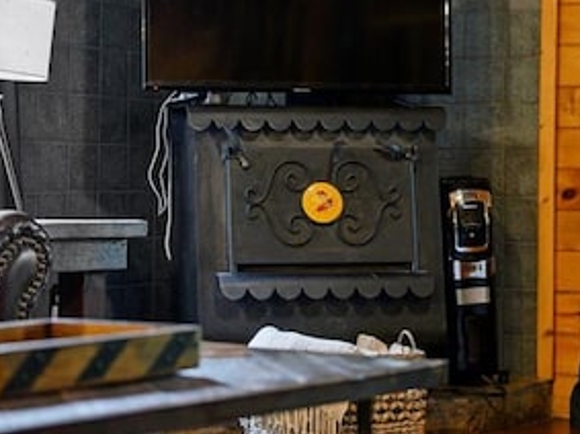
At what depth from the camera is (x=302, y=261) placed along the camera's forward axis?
5292 millimetres

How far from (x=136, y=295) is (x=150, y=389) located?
3.55 metres

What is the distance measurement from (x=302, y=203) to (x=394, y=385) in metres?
2.87

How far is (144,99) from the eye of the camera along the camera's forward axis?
5860 millimetres

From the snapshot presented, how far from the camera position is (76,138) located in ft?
18.3

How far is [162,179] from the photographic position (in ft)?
19.1

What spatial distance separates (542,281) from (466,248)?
0.42 metres

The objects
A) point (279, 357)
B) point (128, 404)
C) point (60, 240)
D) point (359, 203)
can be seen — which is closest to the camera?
point (128, 404)

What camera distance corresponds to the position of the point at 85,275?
4.65m

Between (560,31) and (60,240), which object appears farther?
(560,31)

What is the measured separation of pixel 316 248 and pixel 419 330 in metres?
0.41

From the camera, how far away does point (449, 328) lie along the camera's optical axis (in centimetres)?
557

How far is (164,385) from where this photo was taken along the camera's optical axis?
7.33ft

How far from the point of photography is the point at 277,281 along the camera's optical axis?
17.3 feet

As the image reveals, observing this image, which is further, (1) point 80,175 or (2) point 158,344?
(1) point 80,175

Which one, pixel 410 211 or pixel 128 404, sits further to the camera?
pixel 410 211

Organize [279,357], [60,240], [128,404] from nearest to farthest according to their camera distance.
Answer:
[128,404]
[279,357]
[60,240]

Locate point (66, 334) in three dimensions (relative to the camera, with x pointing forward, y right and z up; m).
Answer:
(2.44, -0.31, -0.16)

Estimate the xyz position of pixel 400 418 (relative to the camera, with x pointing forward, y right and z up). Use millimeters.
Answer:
(4788, 303, -552)

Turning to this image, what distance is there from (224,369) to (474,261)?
318 cm

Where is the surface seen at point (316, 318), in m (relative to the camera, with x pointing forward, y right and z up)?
(5.32, 0.08, -0.31)

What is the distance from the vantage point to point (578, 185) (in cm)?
576

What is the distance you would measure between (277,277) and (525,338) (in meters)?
1.03
